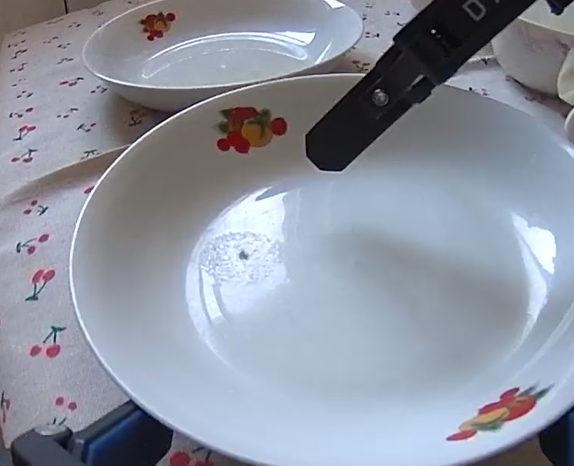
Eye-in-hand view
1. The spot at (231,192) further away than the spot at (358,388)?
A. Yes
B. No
A
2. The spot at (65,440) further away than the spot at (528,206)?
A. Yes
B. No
B
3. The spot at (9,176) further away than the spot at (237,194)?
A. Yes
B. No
A
